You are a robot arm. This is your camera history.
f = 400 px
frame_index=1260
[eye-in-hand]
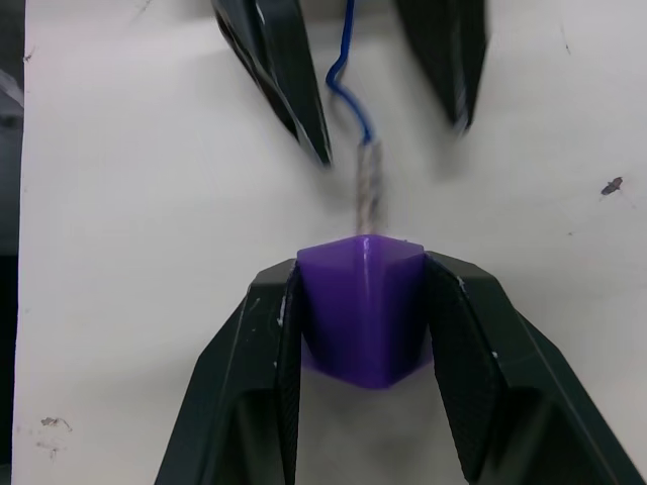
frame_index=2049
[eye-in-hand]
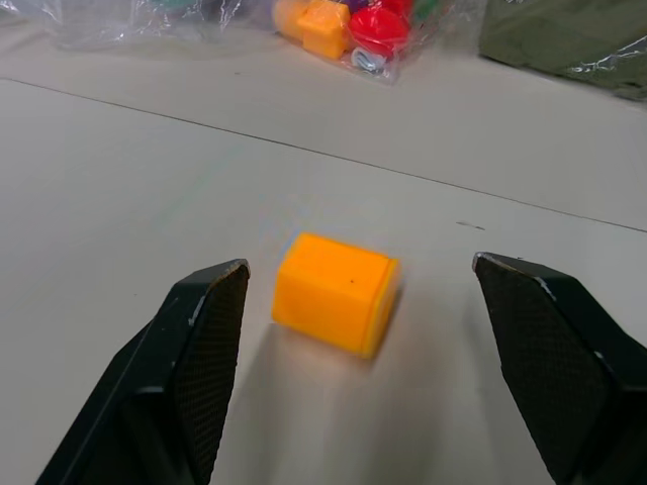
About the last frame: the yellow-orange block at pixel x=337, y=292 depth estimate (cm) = 10.4
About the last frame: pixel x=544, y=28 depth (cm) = 23.1
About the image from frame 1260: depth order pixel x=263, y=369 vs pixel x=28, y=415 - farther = pixel x=28, y=415
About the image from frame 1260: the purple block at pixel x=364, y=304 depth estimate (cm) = 7.6
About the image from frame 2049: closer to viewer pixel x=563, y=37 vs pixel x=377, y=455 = pixel x=377, y=455
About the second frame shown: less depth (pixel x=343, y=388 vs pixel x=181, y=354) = pixel x=181, y=354
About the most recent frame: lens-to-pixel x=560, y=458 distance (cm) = 6.7
